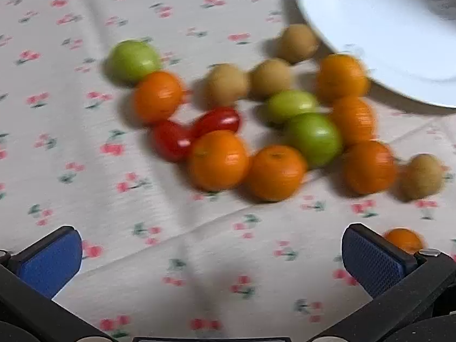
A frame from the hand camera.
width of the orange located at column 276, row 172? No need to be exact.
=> Around 3 cm, I'd say.
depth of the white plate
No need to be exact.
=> The depth is 31 cm.
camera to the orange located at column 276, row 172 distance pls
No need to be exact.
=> Roughly 21 cm from the viewpoint.
